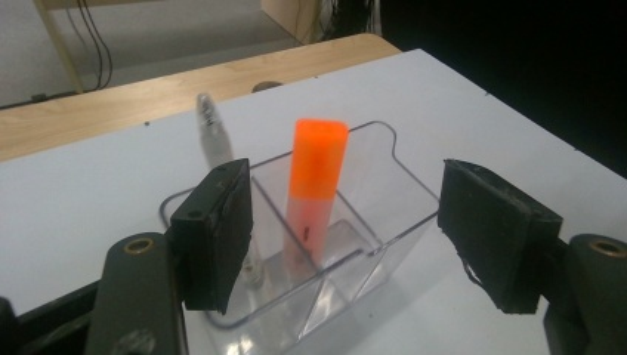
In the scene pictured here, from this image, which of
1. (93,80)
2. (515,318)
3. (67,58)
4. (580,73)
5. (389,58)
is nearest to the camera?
(515,318)

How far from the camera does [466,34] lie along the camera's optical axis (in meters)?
1.006

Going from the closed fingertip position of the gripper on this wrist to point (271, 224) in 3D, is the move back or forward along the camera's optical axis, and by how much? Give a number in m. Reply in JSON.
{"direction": "forward", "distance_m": 0.044}

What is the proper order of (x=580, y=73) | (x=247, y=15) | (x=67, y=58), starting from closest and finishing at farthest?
(x=580, y=73), (x=67, y=58), (x=247, y=15)

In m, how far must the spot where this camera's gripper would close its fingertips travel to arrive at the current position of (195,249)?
0.057

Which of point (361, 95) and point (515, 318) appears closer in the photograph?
point (515, 318)

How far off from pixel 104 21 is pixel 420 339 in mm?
2222

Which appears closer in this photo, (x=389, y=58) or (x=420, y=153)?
(x=420, y=153)

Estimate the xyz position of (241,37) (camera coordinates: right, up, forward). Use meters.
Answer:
(-0.412, 0.803, 1.836)

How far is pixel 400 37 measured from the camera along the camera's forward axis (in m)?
1.276

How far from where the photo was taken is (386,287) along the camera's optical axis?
9.00 inches

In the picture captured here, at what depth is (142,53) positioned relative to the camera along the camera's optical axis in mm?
1591

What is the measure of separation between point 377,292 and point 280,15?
80.88 inches

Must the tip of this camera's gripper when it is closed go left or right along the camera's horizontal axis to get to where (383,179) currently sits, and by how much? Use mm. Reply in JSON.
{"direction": "right", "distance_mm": 33}

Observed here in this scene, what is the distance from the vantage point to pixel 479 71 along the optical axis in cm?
100.2

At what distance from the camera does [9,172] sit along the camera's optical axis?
250 mm

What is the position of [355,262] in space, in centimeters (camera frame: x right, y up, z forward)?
(1.8, -3.6, 13.5)

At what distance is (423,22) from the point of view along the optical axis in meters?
1.145

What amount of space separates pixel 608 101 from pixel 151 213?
963 millimetres

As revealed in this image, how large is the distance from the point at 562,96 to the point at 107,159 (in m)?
0.996

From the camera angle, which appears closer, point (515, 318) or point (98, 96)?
point (515, 318)

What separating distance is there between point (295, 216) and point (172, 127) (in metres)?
0.198

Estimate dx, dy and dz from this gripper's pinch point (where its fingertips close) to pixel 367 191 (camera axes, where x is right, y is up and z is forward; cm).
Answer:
(2.4, -0.7, 9.1)

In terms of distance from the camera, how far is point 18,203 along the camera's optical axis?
0.766 feet

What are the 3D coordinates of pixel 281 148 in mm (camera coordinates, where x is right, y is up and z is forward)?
(-30, 28, 308)

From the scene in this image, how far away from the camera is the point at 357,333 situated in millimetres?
205

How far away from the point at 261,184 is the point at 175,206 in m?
0.046
